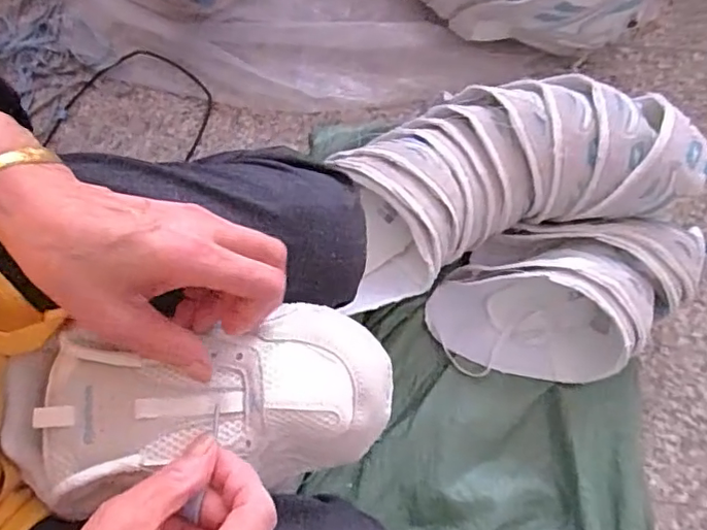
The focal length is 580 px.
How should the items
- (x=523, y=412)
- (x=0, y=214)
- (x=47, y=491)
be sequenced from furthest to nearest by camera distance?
(x=523, y=412), (x=47, y=491), (x=0, y=214)

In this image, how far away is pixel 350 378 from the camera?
1.080 ft

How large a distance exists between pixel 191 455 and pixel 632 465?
0.623 meters

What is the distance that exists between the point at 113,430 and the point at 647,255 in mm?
599

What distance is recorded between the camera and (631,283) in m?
0.695

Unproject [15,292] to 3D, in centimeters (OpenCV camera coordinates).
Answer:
(-20.5, 1.6, 32.5)

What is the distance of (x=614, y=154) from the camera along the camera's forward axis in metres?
0.657

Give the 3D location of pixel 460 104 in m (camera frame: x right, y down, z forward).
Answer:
(0.123, -0.195, 0.706)

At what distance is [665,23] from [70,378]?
3.166ft

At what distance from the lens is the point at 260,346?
334 mm

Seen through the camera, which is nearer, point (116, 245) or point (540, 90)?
point (116, 245)

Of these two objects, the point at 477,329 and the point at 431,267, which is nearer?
the point at 431,267

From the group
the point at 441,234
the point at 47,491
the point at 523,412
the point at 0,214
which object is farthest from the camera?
the point at 523,412

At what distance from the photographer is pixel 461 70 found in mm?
850

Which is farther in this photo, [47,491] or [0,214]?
[47,491]

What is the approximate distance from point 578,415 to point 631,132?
1.093 ft

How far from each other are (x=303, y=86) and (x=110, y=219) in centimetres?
59.2

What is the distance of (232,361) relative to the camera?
0.327 metres

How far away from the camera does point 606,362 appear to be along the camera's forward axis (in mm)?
763

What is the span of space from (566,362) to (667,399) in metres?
0.141

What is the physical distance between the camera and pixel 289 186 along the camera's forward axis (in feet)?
1.242

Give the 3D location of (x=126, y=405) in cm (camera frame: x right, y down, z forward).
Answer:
(-12.6, 7.6, 30.8)

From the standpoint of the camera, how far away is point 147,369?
316mm
